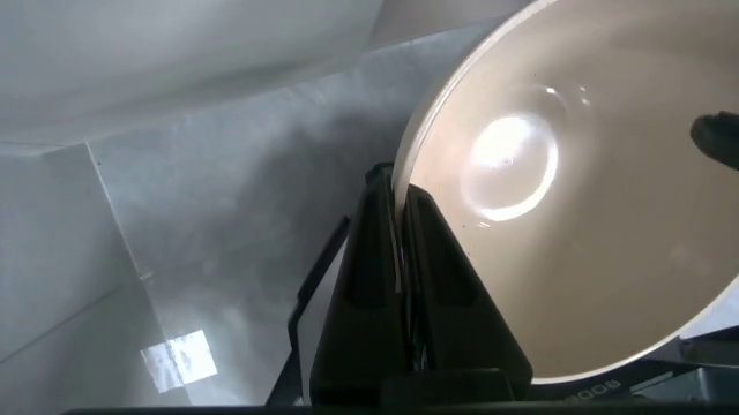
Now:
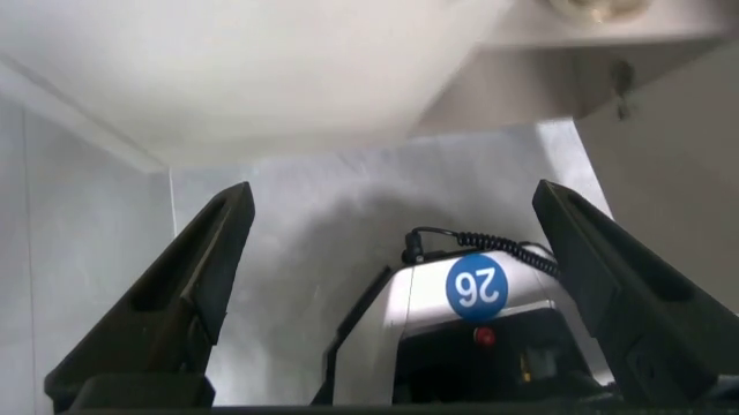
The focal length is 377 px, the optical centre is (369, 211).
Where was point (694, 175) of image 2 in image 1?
out of view
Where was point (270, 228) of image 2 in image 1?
[221, 185]
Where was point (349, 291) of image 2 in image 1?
[324, 242]
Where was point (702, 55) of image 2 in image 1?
out of view
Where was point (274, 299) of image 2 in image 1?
[242, 262]
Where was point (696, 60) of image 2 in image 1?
out of view
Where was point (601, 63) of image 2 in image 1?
out of view
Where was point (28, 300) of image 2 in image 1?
out of view
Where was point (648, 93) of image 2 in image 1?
out of view
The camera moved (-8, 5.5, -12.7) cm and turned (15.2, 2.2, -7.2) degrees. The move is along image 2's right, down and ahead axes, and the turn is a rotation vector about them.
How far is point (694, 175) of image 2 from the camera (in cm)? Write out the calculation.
Match in image 1: out of view, so can't triangulate
Estimated depth ≈ 56.4 cm
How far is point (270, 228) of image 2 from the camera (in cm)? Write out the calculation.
Match in image 1: (221, 185)
Lens distortion: small
Without the rotation = (221, 185) rotated by (-15.2, -2.2, 7.2) degrees = (201, 266)
Parallax in x = 201 − 270 = -69 px
Pixels from centre = 201 − 369 = -168 px
Depth = (focal length × move right − pixels from centre × move ahead) / parallax = (377 × (-8) − (-168) × (-12.7)) / (-69) = (-3016 − 2133.6) / (-69) = -5149.6 / (-69) = 74.6 cm
